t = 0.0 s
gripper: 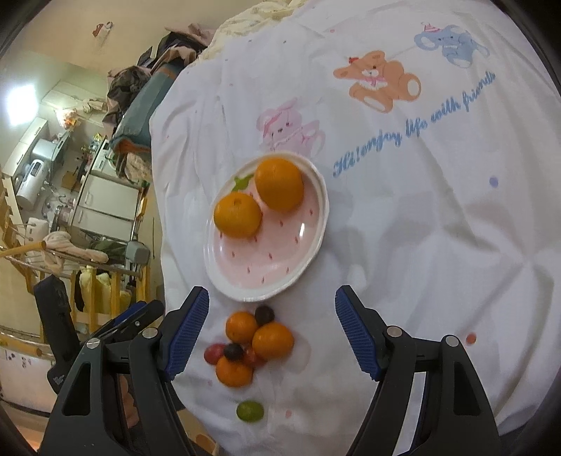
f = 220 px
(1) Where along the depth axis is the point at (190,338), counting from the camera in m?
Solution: Depth: 0.084 m.
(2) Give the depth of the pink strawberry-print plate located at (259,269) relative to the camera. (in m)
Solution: 0.267 m.
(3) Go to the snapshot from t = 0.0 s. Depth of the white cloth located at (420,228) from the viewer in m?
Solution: 0.161 m or so.
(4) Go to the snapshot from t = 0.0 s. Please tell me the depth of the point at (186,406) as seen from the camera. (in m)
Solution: 0.254 m from the camera.
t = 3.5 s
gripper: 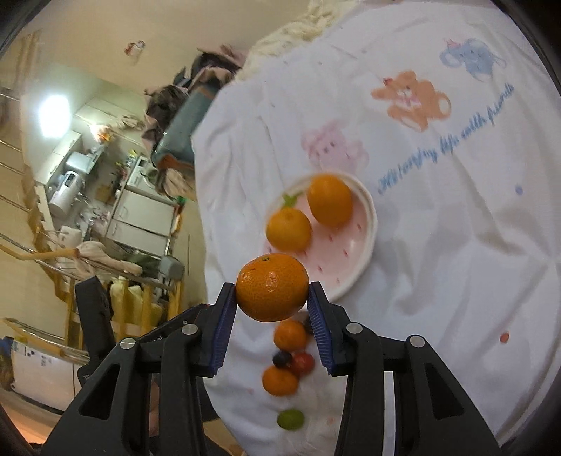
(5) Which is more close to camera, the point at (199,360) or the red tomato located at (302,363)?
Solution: The point at (199,360) is closer.
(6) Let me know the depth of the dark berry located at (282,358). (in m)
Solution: Close to 0.219 m.
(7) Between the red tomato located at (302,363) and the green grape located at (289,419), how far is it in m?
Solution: Approximately 0.075 m.
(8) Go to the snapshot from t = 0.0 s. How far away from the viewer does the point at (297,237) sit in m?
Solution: About 0.250 m from the camera.
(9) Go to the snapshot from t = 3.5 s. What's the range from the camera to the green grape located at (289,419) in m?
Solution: Approximately 0.180 m.
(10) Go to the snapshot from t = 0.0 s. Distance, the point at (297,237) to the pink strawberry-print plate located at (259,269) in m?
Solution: Roughly 0.063 m.
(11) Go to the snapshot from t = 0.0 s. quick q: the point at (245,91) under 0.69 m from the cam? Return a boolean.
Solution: true
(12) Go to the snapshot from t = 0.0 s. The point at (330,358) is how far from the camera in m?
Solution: Roughly 0.168 m.
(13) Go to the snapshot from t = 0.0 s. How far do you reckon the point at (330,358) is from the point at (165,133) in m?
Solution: Best guess: 0.599 m.
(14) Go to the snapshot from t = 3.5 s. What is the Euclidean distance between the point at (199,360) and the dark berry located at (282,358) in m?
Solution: Somewhere around 0.189 m.
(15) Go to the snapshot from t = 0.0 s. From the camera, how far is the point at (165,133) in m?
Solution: 0.484 m, roughly.
